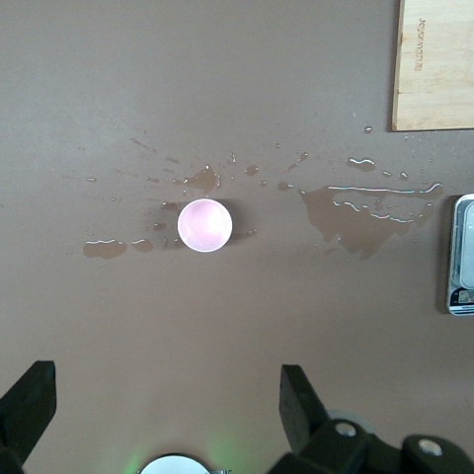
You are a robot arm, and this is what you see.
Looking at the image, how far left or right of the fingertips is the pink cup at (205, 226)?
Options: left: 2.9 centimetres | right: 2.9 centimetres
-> right: 2.9 centimetres
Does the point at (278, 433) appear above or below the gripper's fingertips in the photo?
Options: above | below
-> below
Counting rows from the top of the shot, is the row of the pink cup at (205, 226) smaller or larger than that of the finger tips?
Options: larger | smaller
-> smaller
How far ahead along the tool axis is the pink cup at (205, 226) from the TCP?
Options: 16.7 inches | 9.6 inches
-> 16.7 inches
